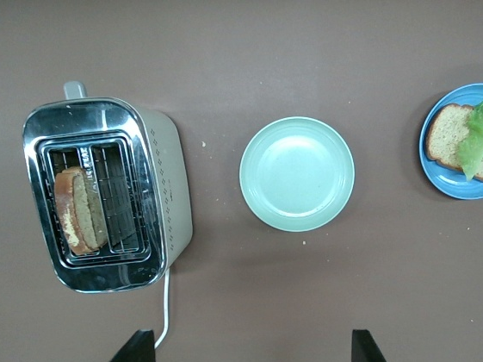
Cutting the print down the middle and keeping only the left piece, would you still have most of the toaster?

Yes

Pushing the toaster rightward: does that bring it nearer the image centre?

Yes

